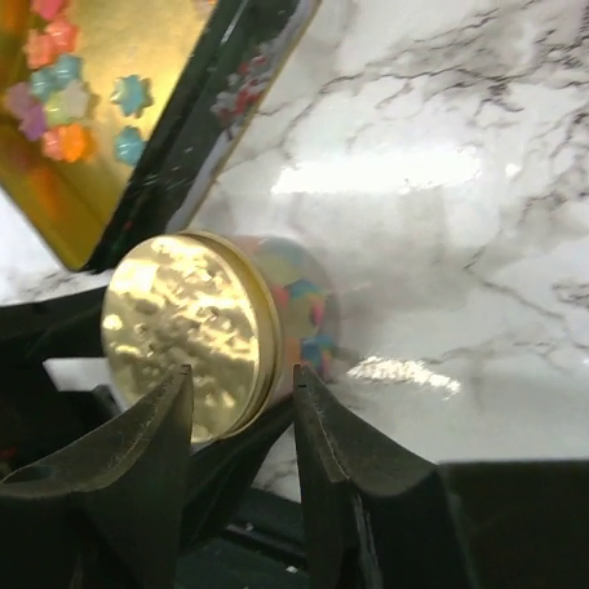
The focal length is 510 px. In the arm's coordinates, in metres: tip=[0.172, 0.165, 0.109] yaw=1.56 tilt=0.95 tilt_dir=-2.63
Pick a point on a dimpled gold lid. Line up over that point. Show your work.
Dimpled gold lid: pixel (186, 302)
Where the gripper would land: (367, 341)
Gap right in the image ≈ -0.042 m
Gap up in the image ≈ 0.021 m
Image right, in the arm's axes = (cos(yaw), sin(yaw)) = (cos(1.56), sin(1.56)) = (0.011, 1.000)
Image up, in the arm's axes = (-sin(yaw), cos(yaw)) = (-1.000, 0.011)
Move = gap right × image right + gap up × image up = -0.042 × (0.011, 1.000) + 0.021 × (-1.000, 0.011) = (-0.021, -0.042) m
Goal = tip + move = (0.172, 0.165) + (-0.021, -0.042) = (0.151, 0.123) m
Length of the move = √((-0.021)² + (-0.042)²) = 0.047 m
Lined up already (within 0.02 m)? 0.047 ≥ 0.02, so no
